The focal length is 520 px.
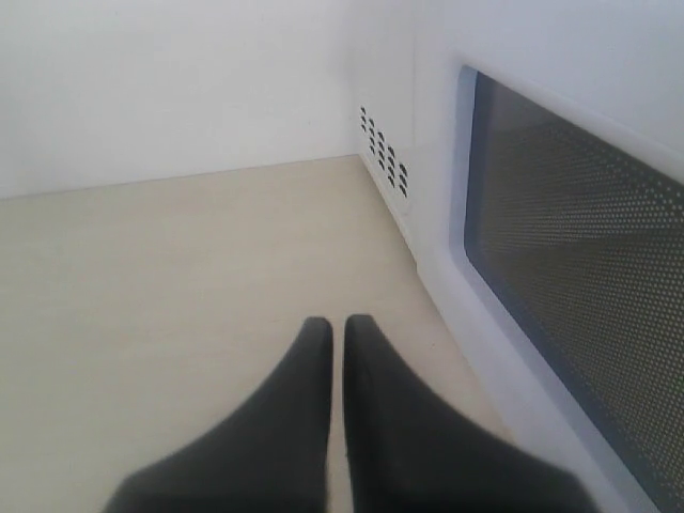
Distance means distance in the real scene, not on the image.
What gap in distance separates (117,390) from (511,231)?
28.9cm

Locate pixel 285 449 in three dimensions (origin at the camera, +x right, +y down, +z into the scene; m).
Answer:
(-0.006, 0.026, 0.063)

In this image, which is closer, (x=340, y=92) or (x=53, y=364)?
(x=53, y=364)

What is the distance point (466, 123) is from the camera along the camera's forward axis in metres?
0.326

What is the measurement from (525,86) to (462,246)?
0.525ft

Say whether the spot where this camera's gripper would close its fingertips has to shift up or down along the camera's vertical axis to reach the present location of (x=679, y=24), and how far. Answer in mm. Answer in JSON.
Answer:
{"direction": "up", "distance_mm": 90}

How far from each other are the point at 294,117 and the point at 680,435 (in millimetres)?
534

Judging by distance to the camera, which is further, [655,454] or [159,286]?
[159,286]

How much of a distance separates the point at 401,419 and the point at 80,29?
60.2 cm

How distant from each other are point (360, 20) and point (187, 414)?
0.404 m

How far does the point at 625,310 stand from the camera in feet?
0.689

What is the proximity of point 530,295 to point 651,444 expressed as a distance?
3.65 inches

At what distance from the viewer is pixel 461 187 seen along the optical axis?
1.172 feet

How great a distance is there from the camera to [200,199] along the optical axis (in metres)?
0.620

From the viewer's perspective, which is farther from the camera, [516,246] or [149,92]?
[149,92]

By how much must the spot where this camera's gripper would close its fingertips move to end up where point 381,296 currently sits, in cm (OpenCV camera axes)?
(3.3, 2.2, 32.3)

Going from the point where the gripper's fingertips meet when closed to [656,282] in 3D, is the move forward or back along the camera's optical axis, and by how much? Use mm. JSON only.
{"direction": "forward", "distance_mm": 71}

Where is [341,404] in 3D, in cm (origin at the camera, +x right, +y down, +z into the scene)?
(0.0, 3.7, 11.2)

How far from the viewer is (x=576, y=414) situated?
0.257m

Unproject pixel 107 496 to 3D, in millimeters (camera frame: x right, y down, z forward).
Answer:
(-134, 152, 307)

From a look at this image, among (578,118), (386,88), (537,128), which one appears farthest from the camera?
(386,88)

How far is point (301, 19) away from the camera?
0.583 m

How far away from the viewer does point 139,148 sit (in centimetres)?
63.7

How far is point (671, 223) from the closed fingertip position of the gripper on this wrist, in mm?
129

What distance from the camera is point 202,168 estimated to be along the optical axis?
0.666 metres

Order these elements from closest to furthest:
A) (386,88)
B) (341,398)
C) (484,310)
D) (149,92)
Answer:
(341,398) → (484,310) → (386,88) → (149,92)

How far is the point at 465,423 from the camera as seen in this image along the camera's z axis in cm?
7.3
